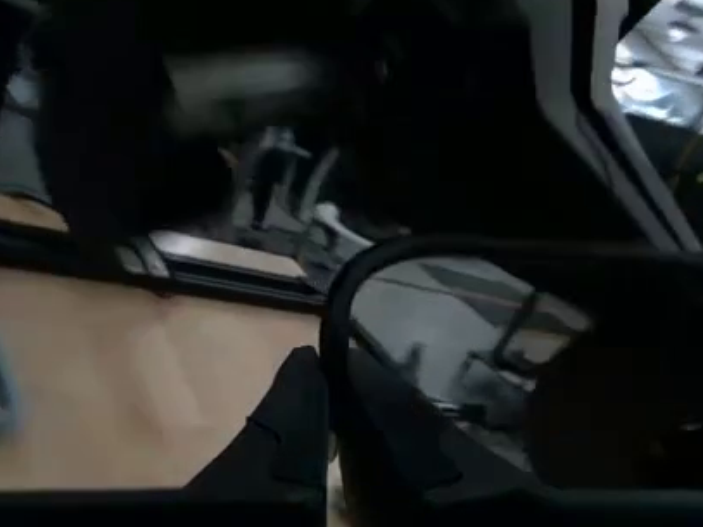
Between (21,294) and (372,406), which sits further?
(21,294)

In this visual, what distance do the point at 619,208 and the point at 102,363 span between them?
47.2cm

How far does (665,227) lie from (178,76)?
106 mm

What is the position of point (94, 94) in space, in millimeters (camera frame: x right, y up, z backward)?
(-37, 24, -76)

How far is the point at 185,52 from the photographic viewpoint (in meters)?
0.074

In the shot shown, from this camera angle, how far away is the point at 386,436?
71 millimetres

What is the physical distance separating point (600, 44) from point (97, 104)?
112 mm

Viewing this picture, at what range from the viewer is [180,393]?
19.87 inches

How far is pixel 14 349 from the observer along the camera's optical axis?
0.443m

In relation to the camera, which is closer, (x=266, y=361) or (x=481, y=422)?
(x=266, y=361)

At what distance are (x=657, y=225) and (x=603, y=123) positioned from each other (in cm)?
2.5

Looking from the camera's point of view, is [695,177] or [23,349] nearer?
[23,349]

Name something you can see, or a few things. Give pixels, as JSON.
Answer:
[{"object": "strand", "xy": [463, 247]}]

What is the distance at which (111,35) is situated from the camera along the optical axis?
7.1 cm

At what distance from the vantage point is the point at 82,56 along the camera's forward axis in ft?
0.244

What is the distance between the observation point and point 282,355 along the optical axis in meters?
0.669

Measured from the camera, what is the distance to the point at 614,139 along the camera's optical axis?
0.432ft

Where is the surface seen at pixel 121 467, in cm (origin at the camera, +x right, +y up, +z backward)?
(-17.1, -15.2, -39.5)
